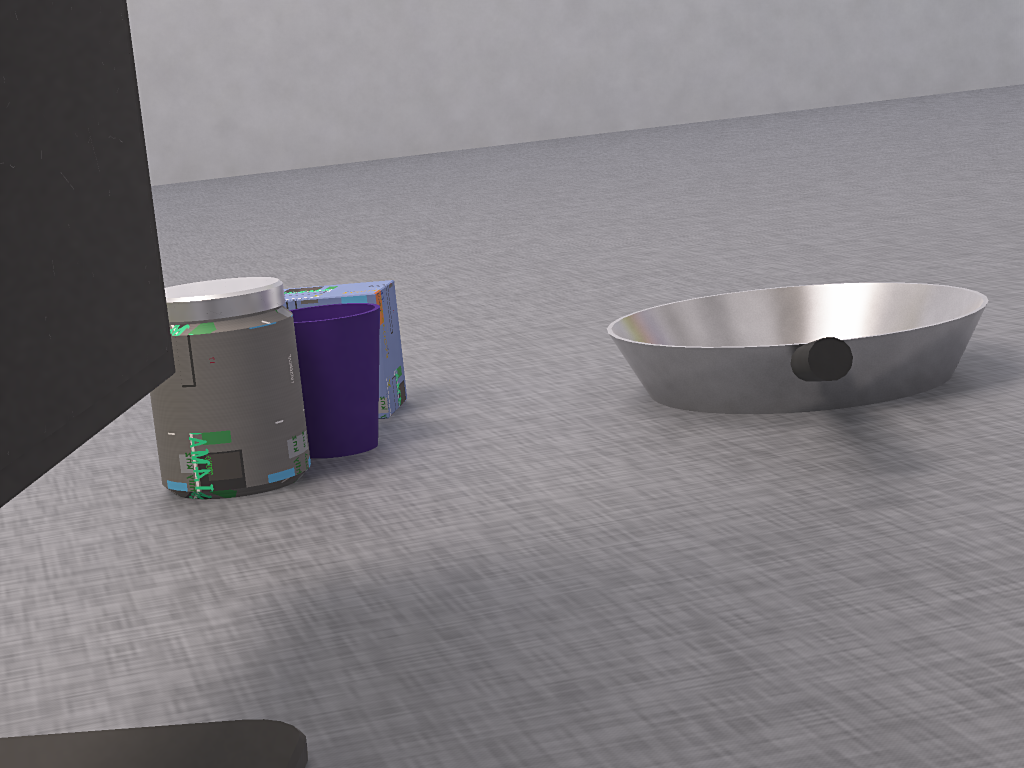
The pan seen at (786, 365) lies at a distance from the jar seen at (230, 392) of about 32.1 centimetres.
The depth at the cup seen at (339, 376) is 113.5 centimetres.
As far as I can tell, the pan seen at (786, 365) is 112.2 centimetres from the camera.
The range from the camera to the jar seen at (230, 392) is 105.4 centimetres.
Of the surface at (136, 39) and the surface at (191, 318), the one in front from the camera's view is the surface at (191, 318).
The real-world distance between the cup seen at (339, 376) and the surface at (365, 420) is approximately 3.4 centimetres.
From the viewpoint of this photo, the surface at (146, 336) is 80.1 centimetres away.
